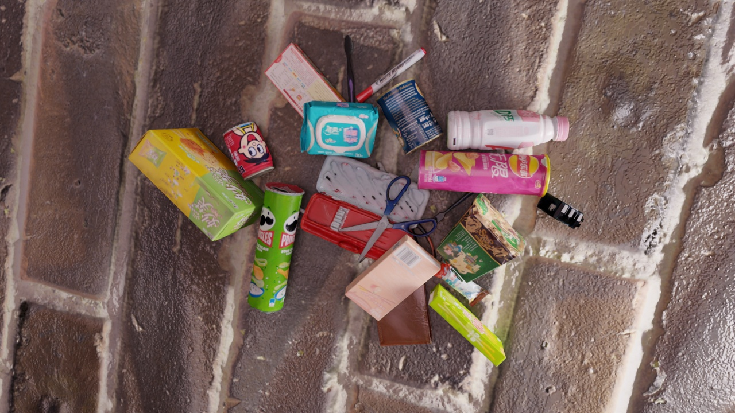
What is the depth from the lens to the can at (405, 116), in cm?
90.6
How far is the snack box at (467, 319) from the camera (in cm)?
92.7
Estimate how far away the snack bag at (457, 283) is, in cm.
95.0
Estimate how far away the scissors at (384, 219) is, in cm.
91.5
